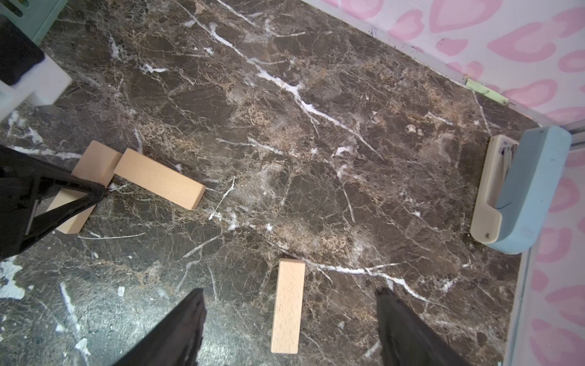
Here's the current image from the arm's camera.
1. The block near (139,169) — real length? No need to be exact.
4in.
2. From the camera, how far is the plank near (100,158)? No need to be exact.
9in.
